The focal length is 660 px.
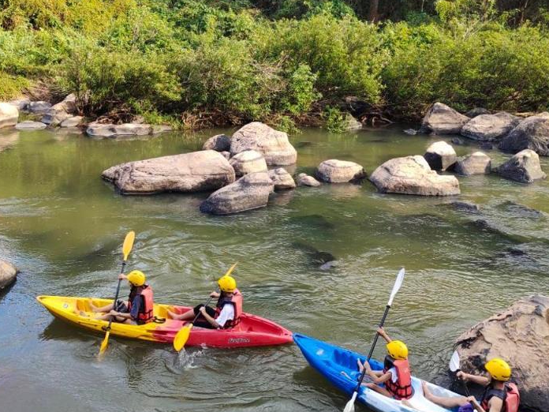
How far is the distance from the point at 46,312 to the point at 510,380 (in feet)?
18.9

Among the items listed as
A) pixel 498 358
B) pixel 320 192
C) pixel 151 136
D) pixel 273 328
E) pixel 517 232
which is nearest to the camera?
pixel 498 358

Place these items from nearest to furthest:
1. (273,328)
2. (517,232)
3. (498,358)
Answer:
1. (498,358)
2. (273,328)
3. (517,232)

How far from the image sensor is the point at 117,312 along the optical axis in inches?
326

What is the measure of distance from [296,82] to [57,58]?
31.6 feet

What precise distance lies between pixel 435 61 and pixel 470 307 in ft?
45.6

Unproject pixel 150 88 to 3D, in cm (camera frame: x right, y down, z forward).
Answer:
(-388, -365, 2031)

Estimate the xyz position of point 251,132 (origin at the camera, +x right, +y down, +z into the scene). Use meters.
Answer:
(-0.60, -1.86, 16.77)

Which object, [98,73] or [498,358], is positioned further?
[98,73]

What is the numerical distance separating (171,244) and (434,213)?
528 centimetres

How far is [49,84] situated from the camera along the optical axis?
2403 cm

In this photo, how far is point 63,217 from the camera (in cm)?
1243

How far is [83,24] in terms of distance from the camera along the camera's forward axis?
2796cm

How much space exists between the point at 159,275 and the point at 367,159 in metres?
8.78

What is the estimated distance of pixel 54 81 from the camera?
23.7 metres

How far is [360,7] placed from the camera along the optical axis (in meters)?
31.6

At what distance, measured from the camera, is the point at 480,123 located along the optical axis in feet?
67.0

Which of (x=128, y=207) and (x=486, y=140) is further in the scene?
(x=486, y=140)

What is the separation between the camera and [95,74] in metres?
20.0

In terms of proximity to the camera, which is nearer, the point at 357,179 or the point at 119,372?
the point at 119,372

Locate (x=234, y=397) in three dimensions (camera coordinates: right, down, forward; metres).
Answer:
(-0.44, 2.04, 7.28)

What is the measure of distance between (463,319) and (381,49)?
1538 centimetres

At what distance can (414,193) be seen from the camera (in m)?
14.4
